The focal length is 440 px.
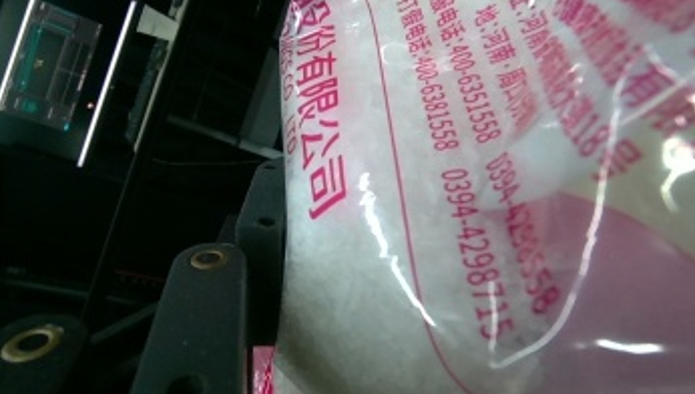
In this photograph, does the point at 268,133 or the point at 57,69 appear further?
the point at 268,133

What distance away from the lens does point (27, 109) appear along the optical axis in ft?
4.53

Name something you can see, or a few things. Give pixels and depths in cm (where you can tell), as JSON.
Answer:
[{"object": "bag", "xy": [507, 202]}, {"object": "screen", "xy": [55, 63], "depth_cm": 136.5}]

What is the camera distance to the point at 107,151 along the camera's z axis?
59.84 inches

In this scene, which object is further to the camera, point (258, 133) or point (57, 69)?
point (258, 133)

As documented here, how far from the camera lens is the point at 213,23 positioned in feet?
5.13

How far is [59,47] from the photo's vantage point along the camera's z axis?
1353 mm

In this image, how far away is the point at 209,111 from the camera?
1.61 meters

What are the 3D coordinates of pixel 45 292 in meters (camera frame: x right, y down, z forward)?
(-1.235, 0.390, 1.721)

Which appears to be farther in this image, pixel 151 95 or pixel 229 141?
pixel 229 141

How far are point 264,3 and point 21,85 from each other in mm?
903

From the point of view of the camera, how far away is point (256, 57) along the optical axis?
1.66m

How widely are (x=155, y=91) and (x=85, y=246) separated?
0.98m

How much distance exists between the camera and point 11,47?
51.65 inches

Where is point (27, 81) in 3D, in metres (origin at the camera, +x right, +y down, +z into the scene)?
(-1.037, -0.374, 1.355)

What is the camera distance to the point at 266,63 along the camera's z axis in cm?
161.4

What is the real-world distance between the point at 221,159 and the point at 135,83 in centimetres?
41.2

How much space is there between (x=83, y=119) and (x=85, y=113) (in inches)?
0.89
